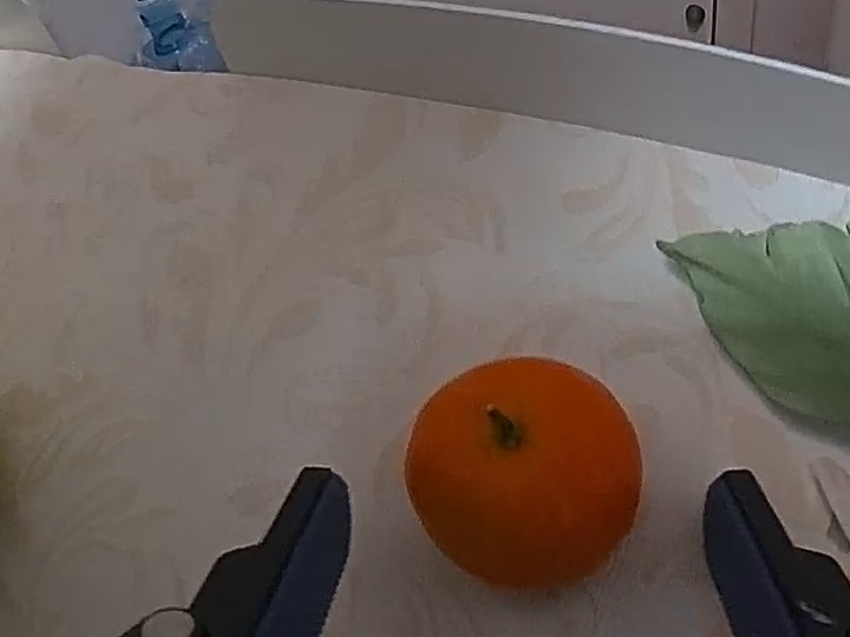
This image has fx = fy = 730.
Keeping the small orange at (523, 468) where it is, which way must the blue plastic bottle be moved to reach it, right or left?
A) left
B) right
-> B
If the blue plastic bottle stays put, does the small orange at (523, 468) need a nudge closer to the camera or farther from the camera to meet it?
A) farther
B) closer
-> A
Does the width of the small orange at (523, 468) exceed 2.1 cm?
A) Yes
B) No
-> A
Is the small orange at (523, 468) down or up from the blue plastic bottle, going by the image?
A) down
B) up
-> A
